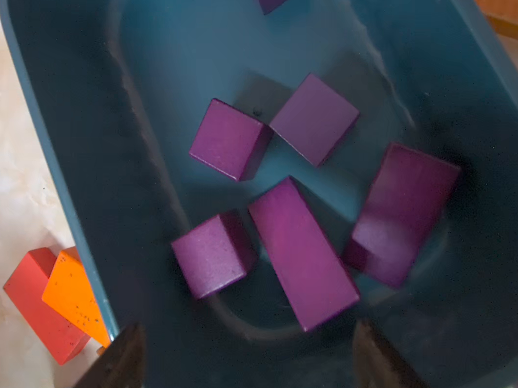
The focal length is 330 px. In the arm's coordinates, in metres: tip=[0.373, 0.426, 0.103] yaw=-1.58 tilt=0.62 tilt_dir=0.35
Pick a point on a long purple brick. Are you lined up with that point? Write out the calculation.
Long purple brick: pixel (414, 183)
Where the gripper would land if it went straight down: (279, 284)
Offset right in the image ≈ 0.060 m
Offset up in the image ≈ 0.045 m
Image right, in the arm's axes = (cos(yaw), sin(yaw)) = (cos(-1.58), sin(-1.58)) = (-0.009, -1.000)
Image up, in the arm's axes = (-sin(yaw), cos(yaw)) = (1.000, -0.009)
Move = offset right × image right + offset up × image up = 0.060 × (-0.009, -1.000) + 0.045 × (1.000, -0.009) = (0.044, -0.060) m
New position = tip + move = (0.373, 0.426) + (0.044, -0.060) = (0.417, 0.366) m
Length of the move = √(0.044² + (-0.060)²) = 0.074 m
Lined up (within 0.02 m)? 0.074 ≥ 0.02, so no
